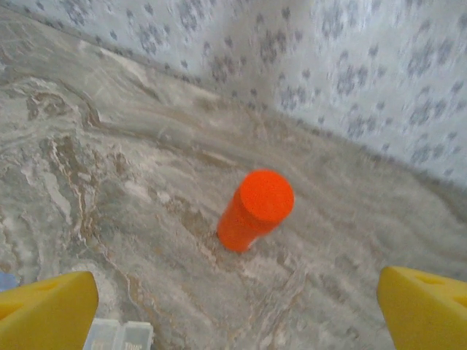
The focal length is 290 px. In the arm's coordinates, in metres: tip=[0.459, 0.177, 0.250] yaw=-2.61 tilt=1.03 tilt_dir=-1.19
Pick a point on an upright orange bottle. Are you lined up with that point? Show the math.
Upright orange bottle: at (255, 208)
Spot straight below the gripper: (181, 332)
Error right in the image ≈ 0.046 m
Error up in the image ≈ 0.087 m
Image right, in the arm's axes = (cos(yaw), sin(yaw)) = (cos(-2.61), sin(-2.61)) = (-0.862, -0.507)
Image up, in the arm's axes = (-sin(yaw), cos(yaw)) = (0.507, -0.862)
Move = error right × image right + error up × image up = 0.046 × (-0.862, -0.507) + 0.087 × (0.507, -0.862) = (0.004, -0.098) m
New position = tip + move = (0.459, 0.177) + (0.004, -0.098) = (0.463, 0.079) m
Distance to move = √(0.004² + (-0.098)²) = 0.098 m
Lined up (within 0.02 m)? 0.098 ≥ 0.02, so no
